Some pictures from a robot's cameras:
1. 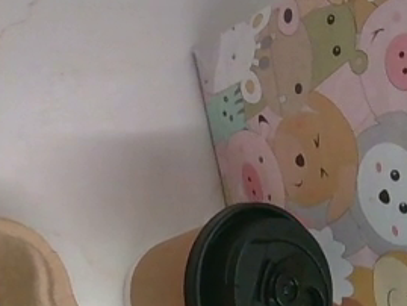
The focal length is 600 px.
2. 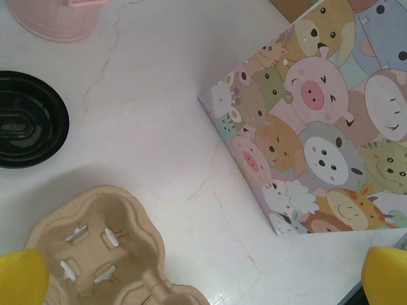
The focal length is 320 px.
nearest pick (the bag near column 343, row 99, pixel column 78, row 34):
the bag near column 343, row 99
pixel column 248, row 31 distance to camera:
49 centimeters
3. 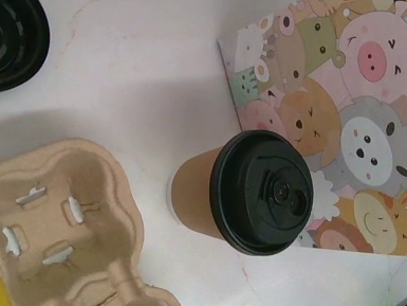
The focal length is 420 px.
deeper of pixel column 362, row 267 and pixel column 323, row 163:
pixel column 362, row 267
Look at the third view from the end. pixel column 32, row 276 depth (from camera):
28 centimeters
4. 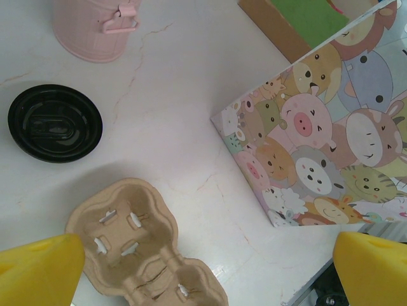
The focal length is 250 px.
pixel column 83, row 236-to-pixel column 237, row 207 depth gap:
13 centimeters
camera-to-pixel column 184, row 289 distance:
31 centimeters
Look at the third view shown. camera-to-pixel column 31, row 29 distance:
29 centimeters
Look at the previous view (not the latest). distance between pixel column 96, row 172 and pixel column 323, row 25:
19 centimeters
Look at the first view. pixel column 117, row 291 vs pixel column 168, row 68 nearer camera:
pixel column 117, row 291
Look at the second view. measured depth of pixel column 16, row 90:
29 centimeters
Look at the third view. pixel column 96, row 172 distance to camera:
28 centimeters
